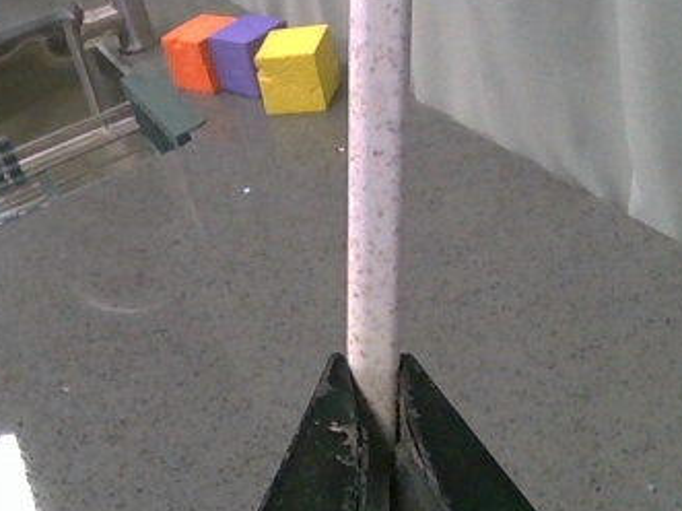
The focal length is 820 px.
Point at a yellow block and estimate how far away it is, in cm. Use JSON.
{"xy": [297, 56], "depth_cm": 71.9}
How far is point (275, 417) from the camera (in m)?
0.457
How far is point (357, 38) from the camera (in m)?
0.083
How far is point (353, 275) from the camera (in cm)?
9.0
